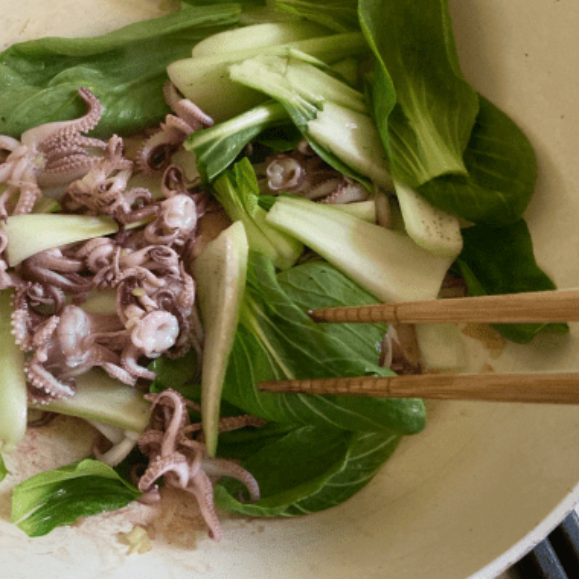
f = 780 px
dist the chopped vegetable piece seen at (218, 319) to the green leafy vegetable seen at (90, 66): 10 cm.
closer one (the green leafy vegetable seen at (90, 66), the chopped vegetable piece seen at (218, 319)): The chopped vegetable piece.
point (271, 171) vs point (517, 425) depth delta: 5 cm.
